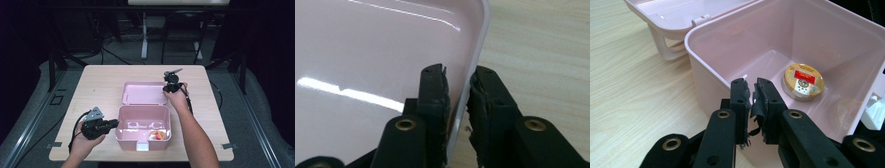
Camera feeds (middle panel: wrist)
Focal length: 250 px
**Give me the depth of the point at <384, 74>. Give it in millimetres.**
169 millimetres.

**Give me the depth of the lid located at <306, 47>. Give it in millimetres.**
180 millimetres.

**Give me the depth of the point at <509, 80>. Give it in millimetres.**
203 millimetres.

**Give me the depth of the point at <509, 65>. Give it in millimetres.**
206 millimetres.

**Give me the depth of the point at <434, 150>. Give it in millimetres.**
78 millimetres.

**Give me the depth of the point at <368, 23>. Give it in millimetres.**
179 millimetres.

